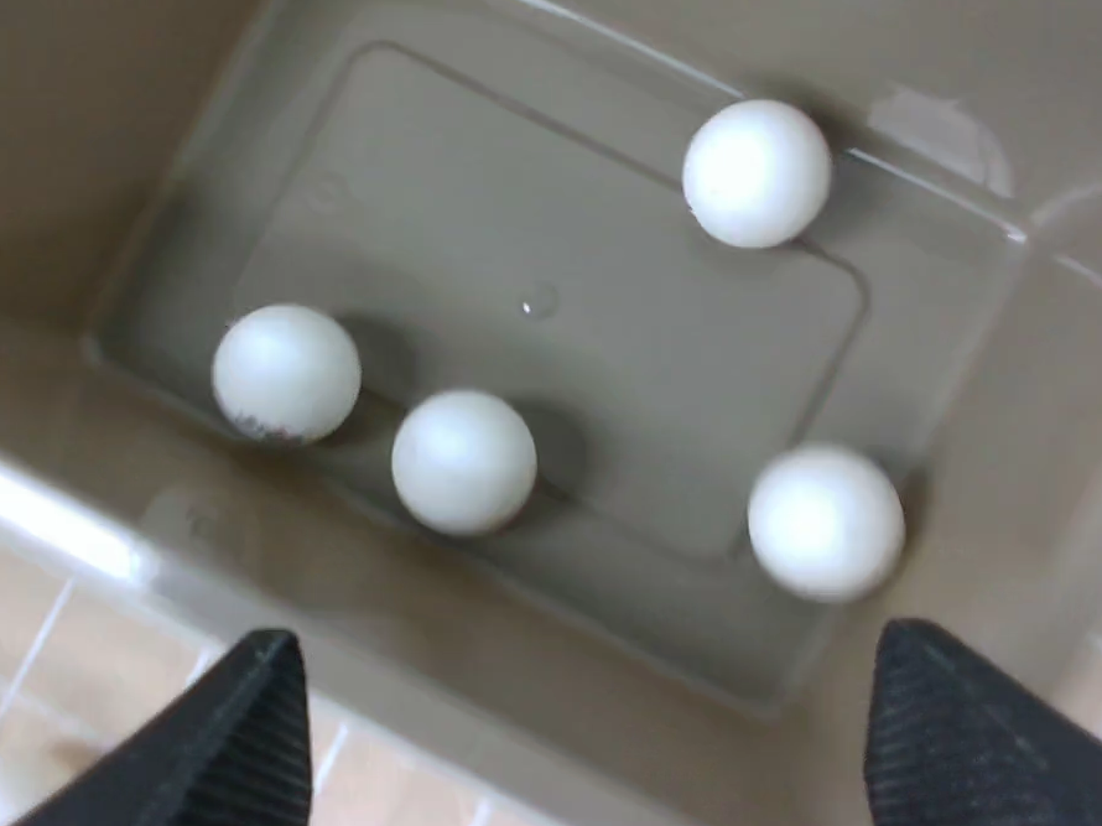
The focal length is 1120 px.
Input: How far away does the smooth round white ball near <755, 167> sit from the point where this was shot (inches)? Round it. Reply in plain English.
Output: Maybe 12 inches.
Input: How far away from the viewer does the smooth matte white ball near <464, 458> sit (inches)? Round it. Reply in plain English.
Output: It's about 11 inches away.
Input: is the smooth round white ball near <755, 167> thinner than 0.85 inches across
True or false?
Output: false
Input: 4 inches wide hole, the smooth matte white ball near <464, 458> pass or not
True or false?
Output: true
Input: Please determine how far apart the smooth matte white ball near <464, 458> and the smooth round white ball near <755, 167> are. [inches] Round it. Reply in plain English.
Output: Around 4 inches.
